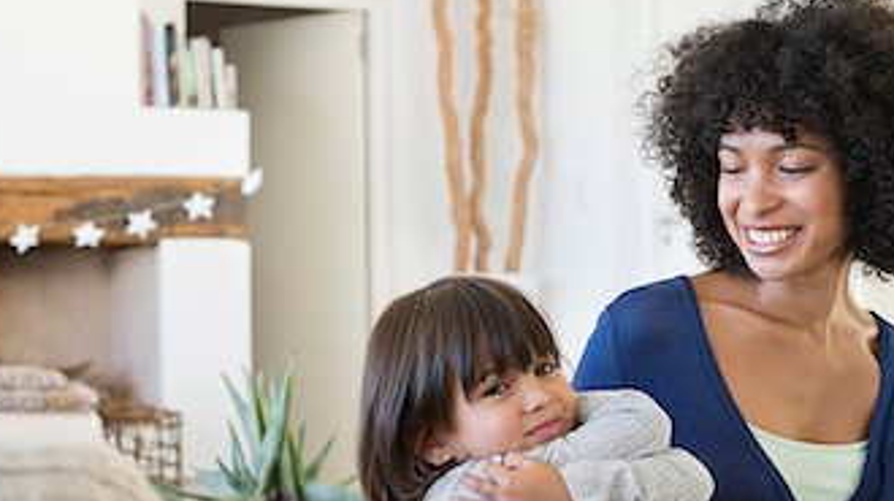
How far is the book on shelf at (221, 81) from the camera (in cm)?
570.7
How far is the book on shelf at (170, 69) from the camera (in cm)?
564.1
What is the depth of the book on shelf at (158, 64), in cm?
557.8
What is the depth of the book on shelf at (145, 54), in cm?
556.6
